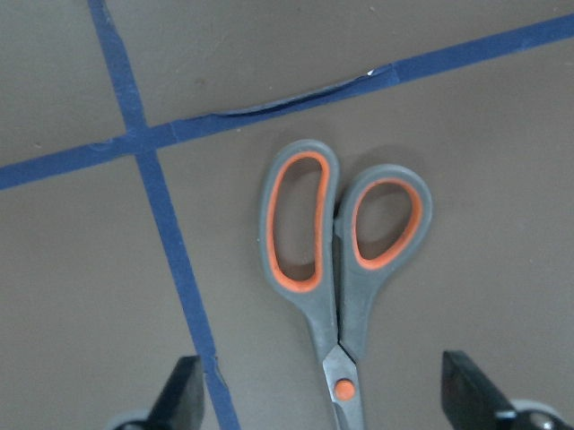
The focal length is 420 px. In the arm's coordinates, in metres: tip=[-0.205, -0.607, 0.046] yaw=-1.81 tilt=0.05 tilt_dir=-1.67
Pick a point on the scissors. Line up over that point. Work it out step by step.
Scissors: at (337, 324)
Where the gripper would land: (311, 331)
Error right in the image: about 0.013 m
Error up in the image: about 0.002 m
Image right, in the arm's axes = (cos(yaw), sin(yaw)) = (cos(-1.81), sin(-1.81)) = (-0.237, -0.972)
Image up, in the arm's axes = (-sin(yaw), cos(yaw)) = (0.972, -0.237)
Move = error right * image right + error up * image up = 0.013 * (-0.237, -0.972) + 0.002 * (0.972, -0.237) = (-0.001, -0.013) m
Goal = tip + move = (-0.205, -0.607) + (-0.001, -0.013) = (-0.206, -0.620) m
Distance to move = sqrt((-0.001)^2 + (-0.013)^2) = 0.013 m
Lined up before moving (within 0.02 m)? 0.013 < 0.02, so yes
